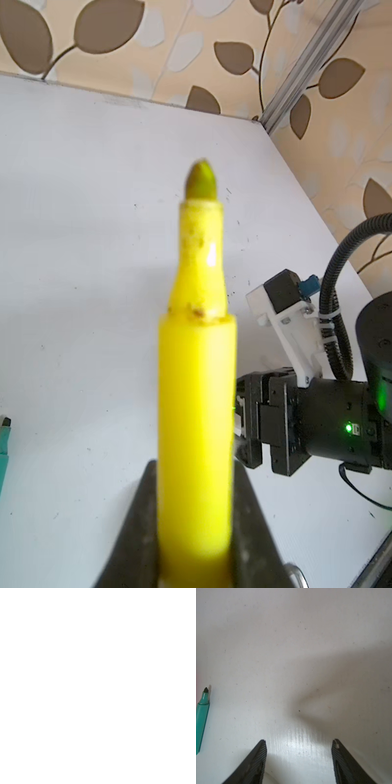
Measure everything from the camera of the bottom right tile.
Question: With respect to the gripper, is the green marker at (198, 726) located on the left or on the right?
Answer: left

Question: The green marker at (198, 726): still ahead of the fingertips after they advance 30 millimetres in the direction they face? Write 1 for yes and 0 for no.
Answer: 1

